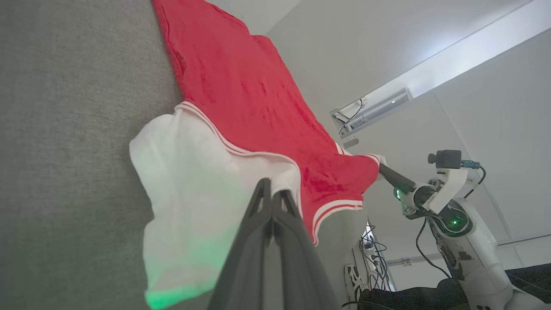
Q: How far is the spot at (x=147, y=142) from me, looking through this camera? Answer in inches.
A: Its depth is about 6.1 inches.
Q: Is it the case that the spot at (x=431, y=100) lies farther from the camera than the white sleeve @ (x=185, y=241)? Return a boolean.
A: True
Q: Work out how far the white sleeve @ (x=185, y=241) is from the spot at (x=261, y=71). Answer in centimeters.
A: My estimate is 29.4 centimeters.
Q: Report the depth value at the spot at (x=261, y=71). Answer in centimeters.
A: Somewhere near 35.8 centimeters.
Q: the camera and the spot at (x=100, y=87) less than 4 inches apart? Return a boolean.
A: False
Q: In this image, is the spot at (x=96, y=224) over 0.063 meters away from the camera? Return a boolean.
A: True
